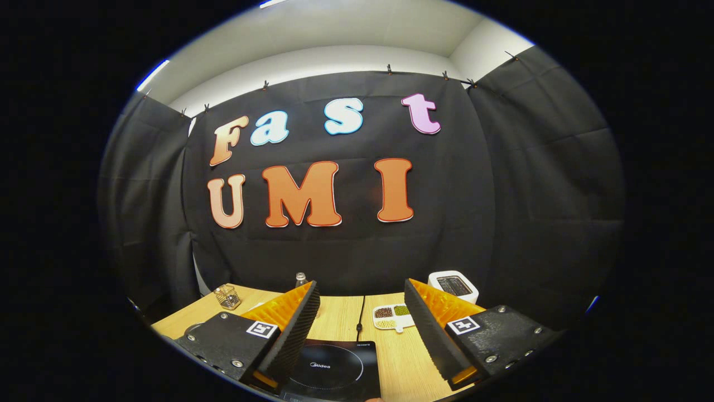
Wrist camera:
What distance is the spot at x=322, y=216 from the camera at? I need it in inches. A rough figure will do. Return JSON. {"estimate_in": 29}
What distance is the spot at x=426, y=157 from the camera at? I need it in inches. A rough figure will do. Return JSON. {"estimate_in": 28}
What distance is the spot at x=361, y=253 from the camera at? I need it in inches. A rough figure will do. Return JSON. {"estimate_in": 29}
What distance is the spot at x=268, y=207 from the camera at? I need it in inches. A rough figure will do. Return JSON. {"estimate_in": 29}
